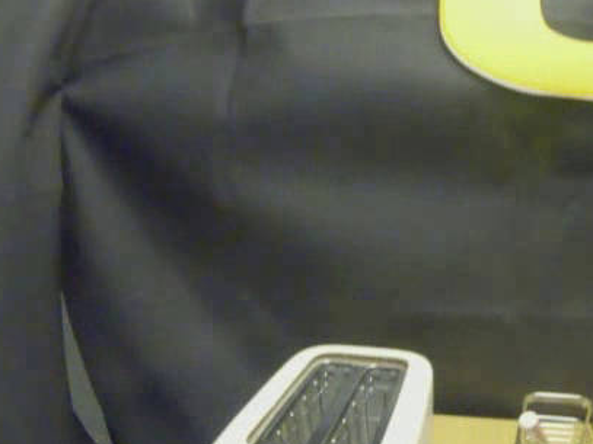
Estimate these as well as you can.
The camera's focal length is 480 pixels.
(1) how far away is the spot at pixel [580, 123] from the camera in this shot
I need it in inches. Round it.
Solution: Approximately 18 inches.
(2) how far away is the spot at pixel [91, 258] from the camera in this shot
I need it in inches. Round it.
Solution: Approximately 25 inches.
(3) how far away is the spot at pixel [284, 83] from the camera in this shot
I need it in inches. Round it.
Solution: Approximately 21 inches.
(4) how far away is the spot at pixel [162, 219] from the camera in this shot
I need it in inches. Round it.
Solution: Approximately 24 inches.
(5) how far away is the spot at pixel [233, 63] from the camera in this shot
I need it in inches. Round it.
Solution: Approximately 22 inches.
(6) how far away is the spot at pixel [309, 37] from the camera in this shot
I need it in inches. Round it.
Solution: Approximately 21 inches.
